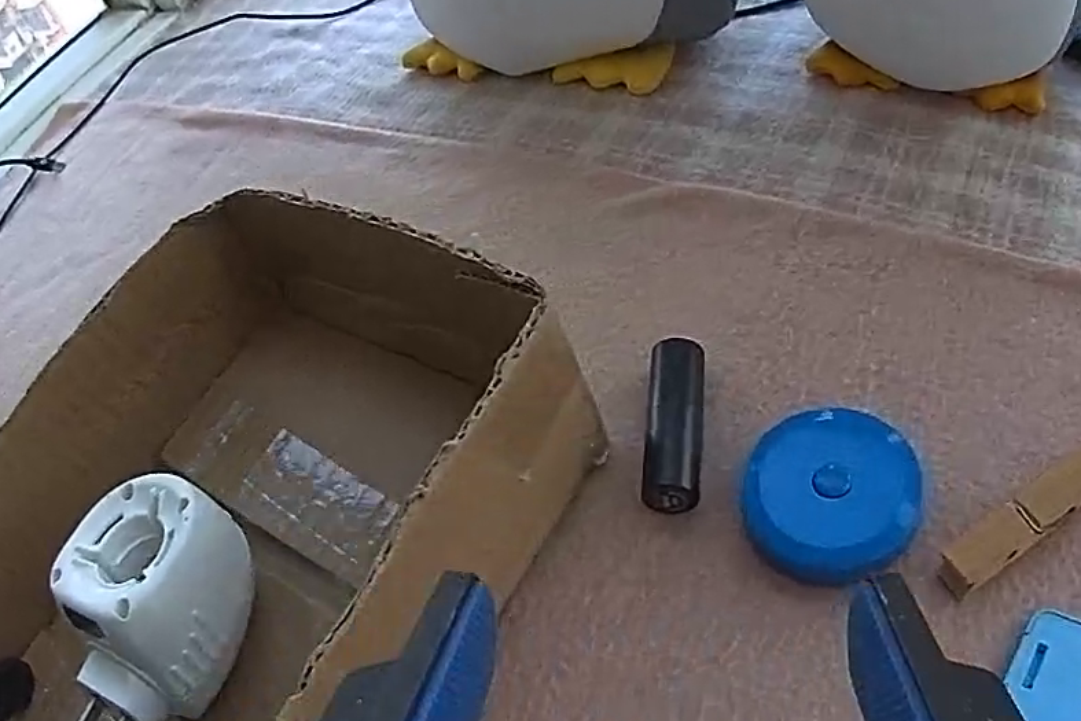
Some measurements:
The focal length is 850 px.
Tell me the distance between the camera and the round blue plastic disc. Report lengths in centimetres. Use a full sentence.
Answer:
The camera depth at the round blue plastic disc is 22.2 centimetres.
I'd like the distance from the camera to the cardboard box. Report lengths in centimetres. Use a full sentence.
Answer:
The cardboard box appears at a camera distance of 28.7 centimetres.
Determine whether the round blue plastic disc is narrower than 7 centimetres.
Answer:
yes
